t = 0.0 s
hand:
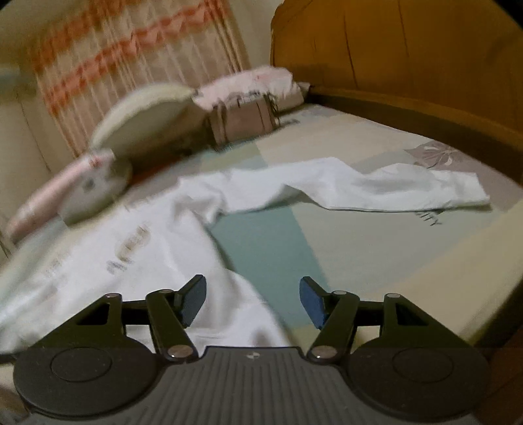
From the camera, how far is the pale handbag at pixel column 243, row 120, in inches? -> 27.7
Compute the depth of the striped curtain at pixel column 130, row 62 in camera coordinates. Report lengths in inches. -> 75.1
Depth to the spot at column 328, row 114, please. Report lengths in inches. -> 27.5
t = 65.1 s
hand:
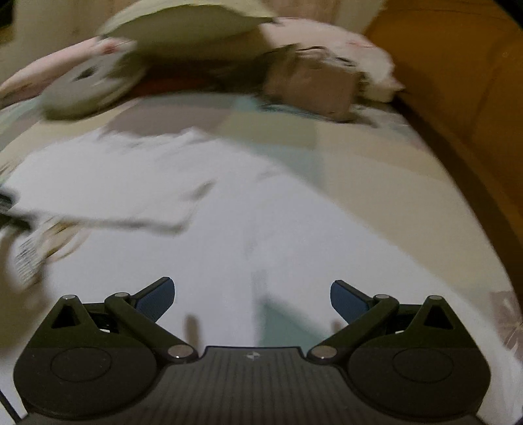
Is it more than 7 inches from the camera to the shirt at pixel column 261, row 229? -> Yes
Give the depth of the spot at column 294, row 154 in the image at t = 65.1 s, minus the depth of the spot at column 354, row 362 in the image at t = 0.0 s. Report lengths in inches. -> 11.7
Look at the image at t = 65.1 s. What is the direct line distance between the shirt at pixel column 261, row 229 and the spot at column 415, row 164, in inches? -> 14.4
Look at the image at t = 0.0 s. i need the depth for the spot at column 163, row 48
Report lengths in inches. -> 75.2
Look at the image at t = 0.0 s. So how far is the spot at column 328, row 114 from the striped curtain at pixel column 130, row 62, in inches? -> 93.2
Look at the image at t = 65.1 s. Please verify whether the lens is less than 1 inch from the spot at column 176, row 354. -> No
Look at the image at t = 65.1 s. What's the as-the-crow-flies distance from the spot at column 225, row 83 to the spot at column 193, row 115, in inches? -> 6.2
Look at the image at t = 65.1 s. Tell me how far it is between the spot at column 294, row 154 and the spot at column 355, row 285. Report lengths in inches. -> 8.6
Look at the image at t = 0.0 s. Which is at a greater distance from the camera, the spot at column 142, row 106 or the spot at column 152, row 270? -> spot at column 142, row 106
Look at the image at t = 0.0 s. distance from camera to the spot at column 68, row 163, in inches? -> 91.9
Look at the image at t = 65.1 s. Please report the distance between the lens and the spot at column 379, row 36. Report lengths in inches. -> 32.0
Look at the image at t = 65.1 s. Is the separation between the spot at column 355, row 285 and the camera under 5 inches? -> No
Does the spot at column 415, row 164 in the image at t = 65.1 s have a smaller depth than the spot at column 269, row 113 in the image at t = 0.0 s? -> Yes
